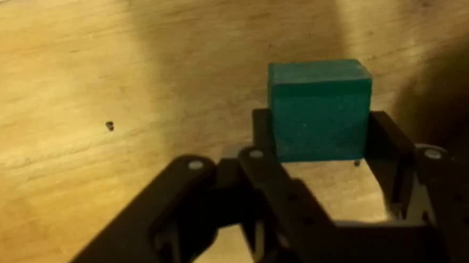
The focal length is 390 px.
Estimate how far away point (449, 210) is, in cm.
9.1
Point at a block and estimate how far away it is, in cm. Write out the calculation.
Pixel: (321, 121)
Opposite edges: (270, 112), (369, 109)
Size in the image = √((369 - 270)² + (112 - 109)²) = 99 px
Physical size ≈ 3.9 cm
Distance = focal length · physical size / size in the image = 390 · 3.9 / 99 = 15.4 cm
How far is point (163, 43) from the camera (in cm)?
19.7
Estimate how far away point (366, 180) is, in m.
0.23
